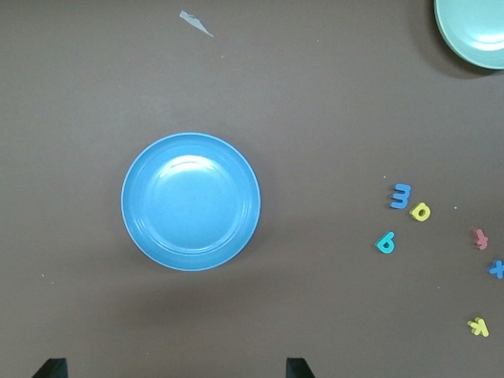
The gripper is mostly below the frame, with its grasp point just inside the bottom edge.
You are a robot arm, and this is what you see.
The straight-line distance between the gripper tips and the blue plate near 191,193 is 394 mm.
